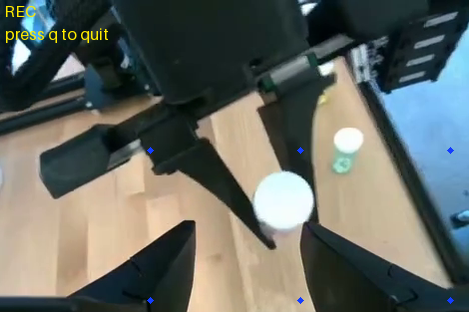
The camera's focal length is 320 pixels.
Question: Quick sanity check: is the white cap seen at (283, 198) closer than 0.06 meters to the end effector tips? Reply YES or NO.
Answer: YES

